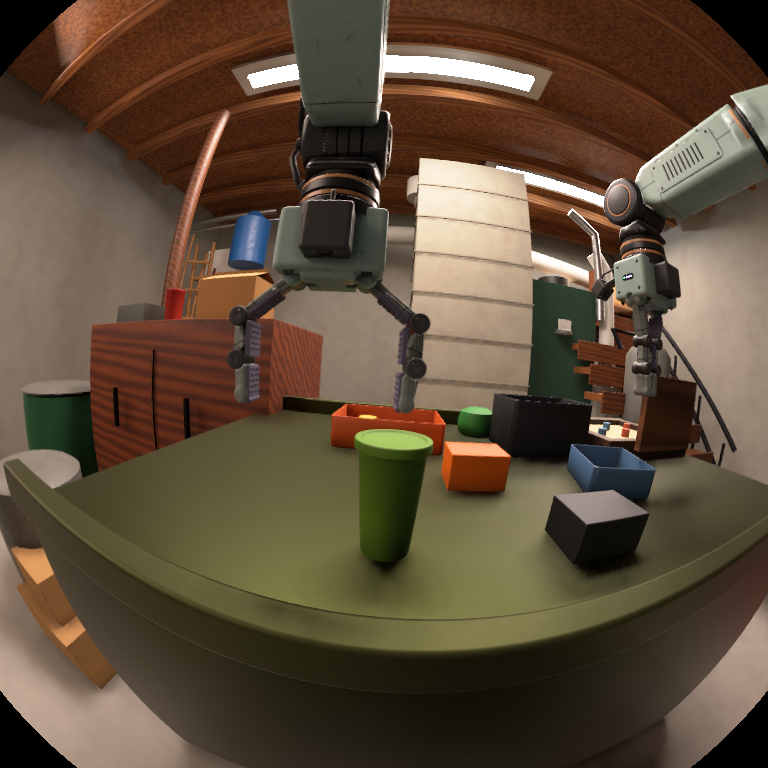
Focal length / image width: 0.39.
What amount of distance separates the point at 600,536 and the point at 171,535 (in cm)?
43.8

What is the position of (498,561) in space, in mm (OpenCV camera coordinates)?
(115, 178, 245)

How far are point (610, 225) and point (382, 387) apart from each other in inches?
156.98

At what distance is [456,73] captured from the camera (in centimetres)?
125.0

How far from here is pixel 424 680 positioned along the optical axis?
0.101 m

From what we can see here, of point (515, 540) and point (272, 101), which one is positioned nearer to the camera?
point (515, 540)

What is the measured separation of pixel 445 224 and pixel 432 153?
1023mm

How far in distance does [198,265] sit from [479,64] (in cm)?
445.4

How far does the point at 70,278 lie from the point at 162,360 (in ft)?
8.351

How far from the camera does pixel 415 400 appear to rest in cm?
216.5

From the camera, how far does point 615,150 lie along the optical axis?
4.768ft

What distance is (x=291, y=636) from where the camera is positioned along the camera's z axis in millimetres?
105

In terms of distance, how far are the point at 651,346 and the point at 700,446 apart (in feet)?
12.507

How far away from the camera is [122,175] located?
1.790 metres

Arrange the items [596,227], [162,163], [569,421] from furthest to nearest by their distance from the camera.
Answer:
[596,227] → [162,163] → [569,421]

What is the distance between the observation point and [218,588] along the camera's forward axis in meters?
0.126

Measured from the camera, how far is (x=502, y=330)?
209.3cm

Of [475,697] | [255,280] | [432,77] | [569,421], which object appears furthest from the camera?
[432,77]

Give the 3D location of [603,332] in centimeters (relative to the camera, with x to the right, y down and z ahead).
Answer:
(222.4, -52.2, 239.9)

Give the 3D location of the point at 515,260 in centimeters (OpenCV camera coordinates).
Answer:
(104.0, -97.7, 204.6)

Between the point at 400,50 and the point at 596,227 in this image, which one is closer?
the point at 400,50

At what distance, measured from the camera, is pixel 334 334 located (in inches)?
161.09

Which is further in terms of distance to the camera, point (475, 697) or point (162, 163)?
point (162, 163)
